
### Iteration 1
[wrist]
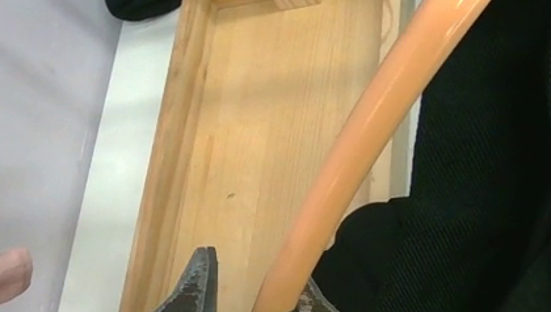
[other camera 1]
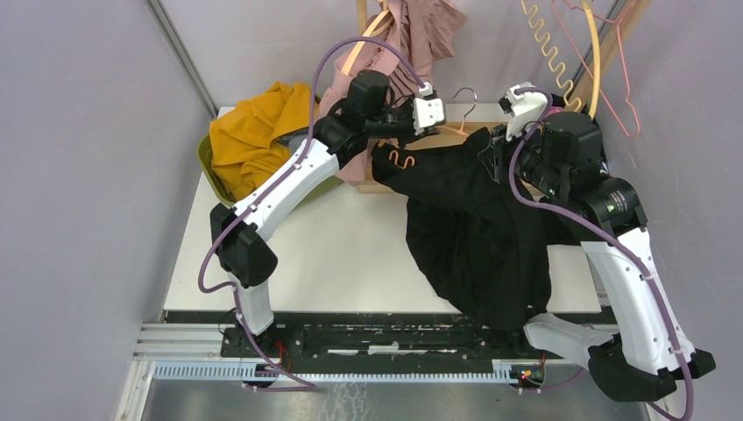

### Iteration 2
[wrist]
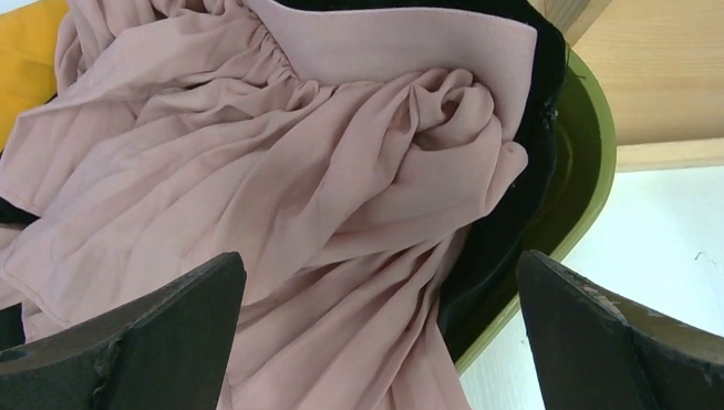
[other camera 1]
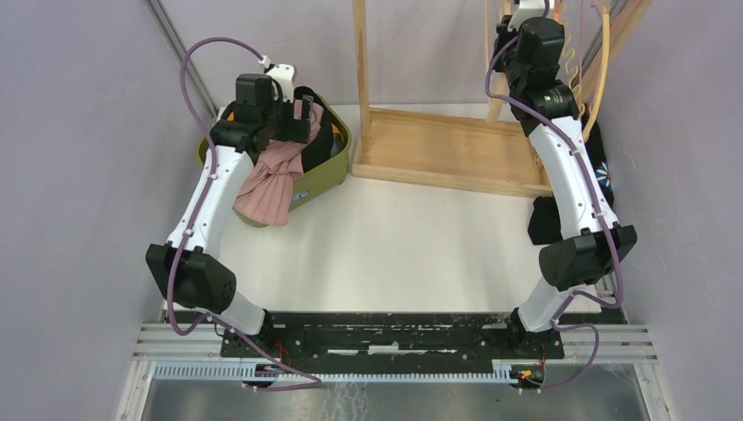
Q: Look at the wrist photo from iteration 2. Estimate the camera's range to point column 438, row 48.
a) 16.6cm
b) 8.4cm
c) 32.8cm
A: a) 16.6cm
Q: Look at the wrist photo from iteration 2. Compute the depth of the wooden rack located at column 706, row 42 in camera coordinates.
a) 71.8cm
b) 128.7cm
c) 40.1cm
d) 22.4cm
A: c) 40.1cm
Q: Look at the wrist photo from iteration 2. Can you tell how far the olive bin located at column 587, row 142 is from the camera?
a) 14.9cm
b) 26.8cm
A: b) 26.8cm
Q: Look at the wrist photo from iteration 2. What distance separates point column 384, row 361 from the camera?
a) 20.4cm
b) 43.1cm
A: a) 20.4cm
